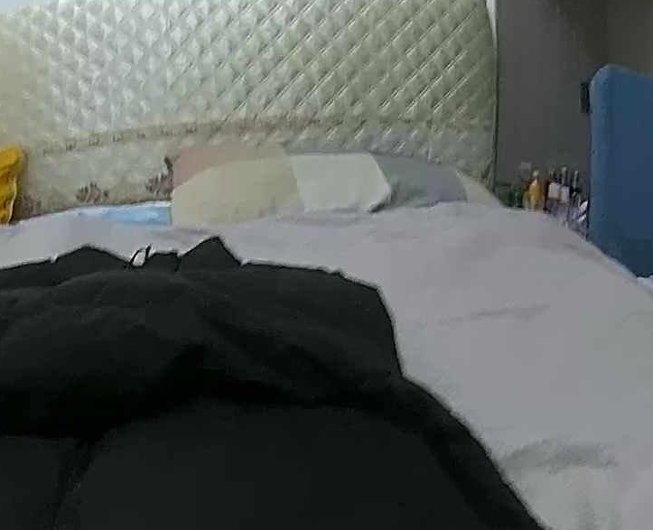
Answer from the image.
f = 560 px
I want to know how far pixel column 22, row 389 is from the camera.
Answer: The z-distance from the camera to pixel column 22, row 389 is 0.301 m.
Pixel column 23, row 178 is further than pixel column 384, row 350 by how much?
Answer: The front-to-back separation from pixel column 384, row 350 back to pixel column 23, row 178 is 0.740 m.
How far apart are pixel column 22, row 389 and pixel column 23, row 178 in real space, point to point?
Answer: Taking depth into account, pixel column 22, row 389 and pixel column 23, row 178 are 1.028 m apart.
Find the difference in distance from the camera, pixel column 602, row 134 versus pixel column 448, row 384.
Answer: The range offset of pixel column 602, row 134 beyond pixel column 448, row 384 is 0.486 m.
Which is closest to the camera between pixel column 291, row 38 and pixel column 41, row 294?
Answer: Depth-wise, of pixel column 291, row 38 and pixel column 41, row 294, the nearer is pixel column 41, row 294.
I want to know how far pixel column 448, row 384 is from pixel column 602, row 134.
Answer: Taking depth into account, pixel column 448, row 384 and pixel column 602, row 134 are 0.749 m apart.
